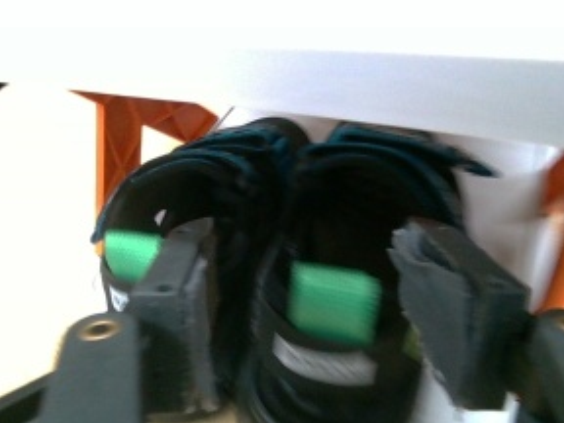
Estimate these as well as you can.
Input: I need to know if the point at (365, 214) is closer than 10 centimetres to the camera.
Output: No.
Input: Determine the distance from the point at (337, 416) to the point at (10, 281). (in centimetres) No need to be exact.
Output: 24 centimetres.
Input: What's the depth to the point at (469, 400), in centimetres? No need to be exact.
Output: 8 centimetres.
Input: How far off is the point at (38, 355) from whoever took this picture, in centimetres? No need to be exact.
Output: 23 centimetres.
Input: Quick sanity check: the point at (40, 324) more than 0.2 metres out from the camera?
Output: Yes.
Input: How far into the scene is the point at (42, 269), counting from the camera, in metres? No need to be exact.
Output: 0.27 metres.
